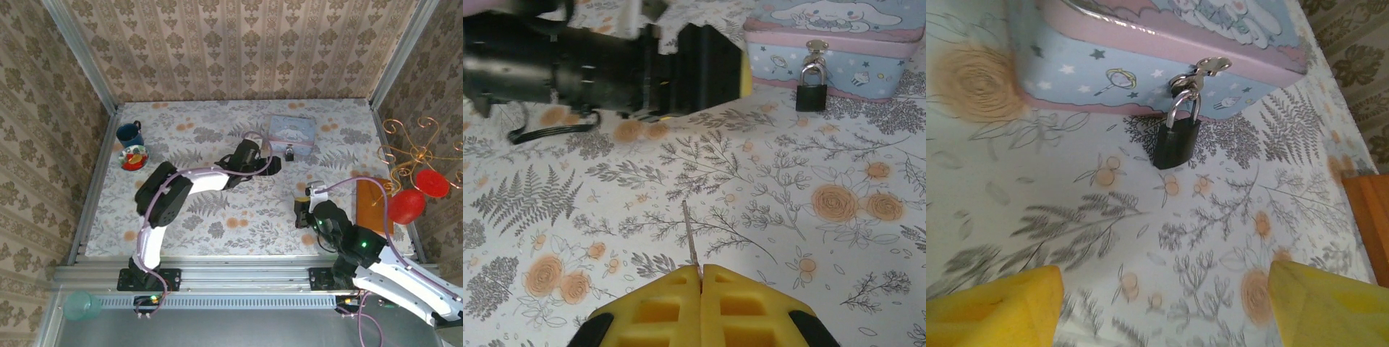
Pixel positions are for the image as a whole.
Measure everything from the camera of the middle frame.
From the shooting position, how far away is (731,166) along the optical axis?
30.8 cm

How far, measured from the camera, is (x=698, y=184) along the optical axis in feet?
0.997

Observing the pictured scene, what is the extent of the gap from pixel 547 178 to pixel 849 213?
0.346m

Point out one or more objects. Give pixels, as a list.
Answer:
- key [690, 234]

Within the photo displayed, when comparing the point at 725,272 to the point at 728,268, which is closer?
the point at 725,272

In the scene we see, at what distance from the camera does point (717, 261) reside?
25.4cm

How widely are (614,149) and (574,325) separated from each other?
0.201 m

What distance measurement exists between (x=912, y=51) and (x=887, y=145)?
0.289 ft

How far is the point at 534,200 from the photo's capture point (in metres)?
0.343

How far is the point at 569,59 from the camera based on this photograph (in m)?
0.184

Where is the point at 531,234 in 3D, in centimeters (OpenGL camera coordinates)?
(-18.6, -6.9, -31.4)

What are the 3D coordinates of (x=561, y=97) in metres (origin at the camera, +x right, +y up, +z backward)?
(-0.094, 0.053, -0.195)

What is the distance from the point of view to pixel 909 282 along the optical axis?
0.213 meters

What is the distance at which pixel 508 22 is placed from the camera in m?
0.168

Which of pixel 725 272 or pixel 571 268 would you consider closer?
pixel 725 272

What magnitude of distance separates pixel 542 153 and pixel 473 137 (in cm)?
15.9

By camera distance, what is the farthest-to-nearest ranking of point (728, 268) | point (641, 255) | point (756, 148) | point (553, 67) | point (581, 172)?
1. point (581, 172)
2. point (756, 148)
3. point (641, 255)
4. point (728, 268)
5. point (553, 67)

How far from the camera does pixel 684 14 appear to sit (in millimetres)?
524
